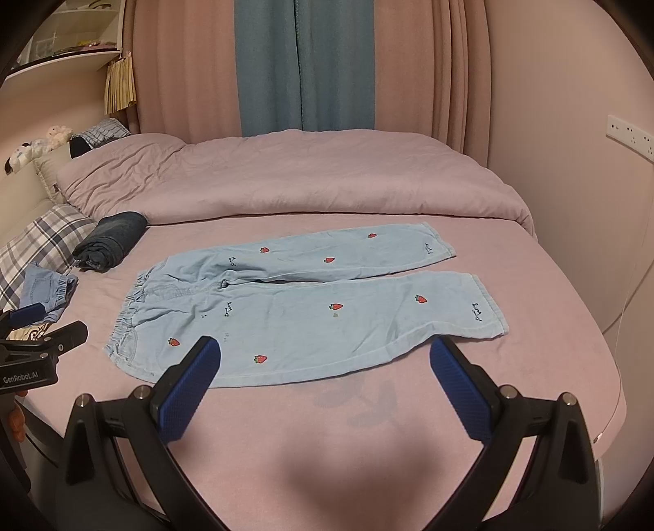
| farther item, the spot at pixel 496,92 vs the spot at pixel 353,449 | the spot at pixel 496,92 |
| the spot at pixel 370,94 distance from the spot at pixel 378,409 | 135 centimeters |
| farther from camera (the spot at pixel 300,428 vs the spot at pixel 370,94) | the spot at pixel 370,94 |
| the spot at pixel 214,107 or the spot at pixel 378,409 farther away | the spot at pixel 214,107 |
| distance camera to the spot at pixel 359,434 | 23 centimeters |
